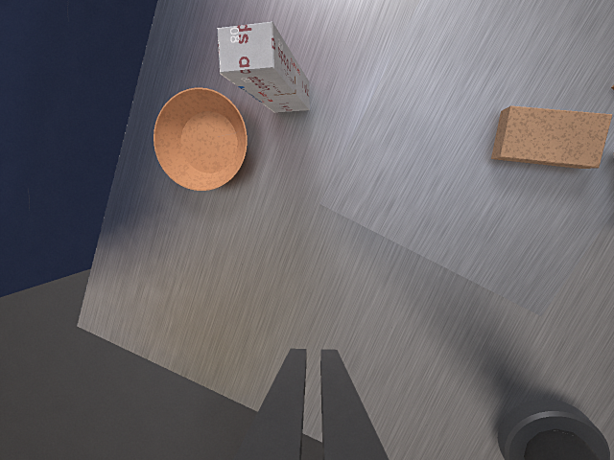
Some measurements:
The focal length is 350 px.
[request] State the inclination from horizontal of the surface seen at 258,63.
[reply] 2 degrees
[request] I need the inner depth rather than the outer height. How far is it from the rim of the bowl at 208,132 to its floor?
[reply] 2.0 centimetres
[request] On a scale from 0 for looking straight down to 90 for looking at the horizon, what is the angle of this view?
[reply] 13 degrees
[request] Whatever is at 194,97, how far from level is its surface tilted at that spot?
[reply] 53 degrees
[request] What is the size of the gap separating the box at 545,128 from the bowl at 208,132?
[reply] 22.5 centimetres
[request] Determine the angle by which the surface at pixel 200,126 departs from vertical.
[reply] 90 degrees
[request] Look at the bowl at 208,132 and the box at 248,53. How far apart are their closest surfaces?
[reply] 2.6 centimetres
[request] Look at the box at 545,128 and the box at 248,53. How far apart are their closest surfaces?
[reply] 17.3 centimetres
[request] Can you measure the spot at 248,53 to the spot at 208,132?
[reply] 15.6 centimetres
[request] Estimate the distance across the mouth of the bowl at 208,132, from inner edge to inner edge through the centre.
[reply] 9.6 centimetres
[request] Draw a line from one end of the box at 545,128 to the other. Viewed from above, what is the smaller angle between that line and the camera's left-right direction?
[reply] 7 degrees
